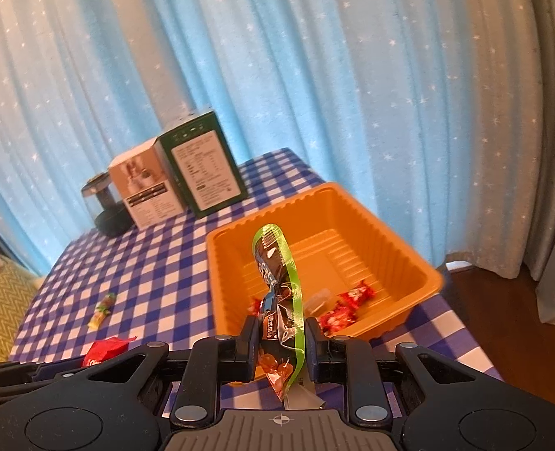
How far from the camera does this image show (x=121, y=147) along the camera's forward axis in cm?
94.0

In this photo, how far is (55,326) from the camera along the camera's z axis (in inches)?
19.83

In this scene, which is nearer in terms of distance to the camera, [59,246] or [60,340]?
[60,340]

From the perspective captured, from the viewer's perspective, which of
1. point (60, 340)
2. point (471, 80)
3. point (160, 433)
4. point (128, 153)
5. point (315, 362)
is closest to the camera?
point (160, 433)

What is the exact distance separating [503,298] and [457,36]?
40.37 inches

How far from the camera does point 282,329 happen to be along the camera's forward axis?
13.2 centimetres

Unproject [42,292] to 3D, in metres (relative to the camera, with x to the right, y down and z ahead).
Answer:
(-0.642, 0.167, 0.650)

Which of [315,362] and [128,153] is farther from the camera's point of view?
[128,153]

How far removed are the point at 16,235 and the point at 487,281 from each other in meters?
2.305

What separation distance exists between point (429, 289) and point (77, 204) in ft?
4.233

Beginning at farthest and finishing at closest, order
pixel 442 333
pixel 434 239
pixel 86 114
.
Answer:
pixel 434 239
pixel 86 114
pixel 442 333

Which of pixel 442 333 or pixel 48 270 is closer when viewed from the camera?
pixel 442 333

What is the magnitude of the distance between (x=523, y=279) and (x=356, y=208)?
1209 millimetres

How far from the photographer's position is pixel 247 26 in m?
0.708

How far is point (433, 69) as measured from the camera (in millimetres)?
761

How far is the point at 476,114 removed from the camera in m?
0.845

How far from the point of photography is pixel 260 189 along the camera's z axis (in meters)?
0.688

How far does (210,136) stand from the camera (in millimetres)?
594

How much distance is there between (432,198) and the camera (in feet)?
3.261

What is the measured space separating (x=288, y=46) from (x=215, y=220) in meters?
0.568

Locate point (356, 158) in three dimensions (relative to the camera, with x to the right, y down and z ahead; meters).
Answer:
(0.249, -0.214, 0.946)

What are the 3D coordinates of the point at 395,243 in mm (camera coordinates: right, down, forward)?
(125, 18, 312)

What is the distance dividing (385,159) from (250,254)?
0.641 meters
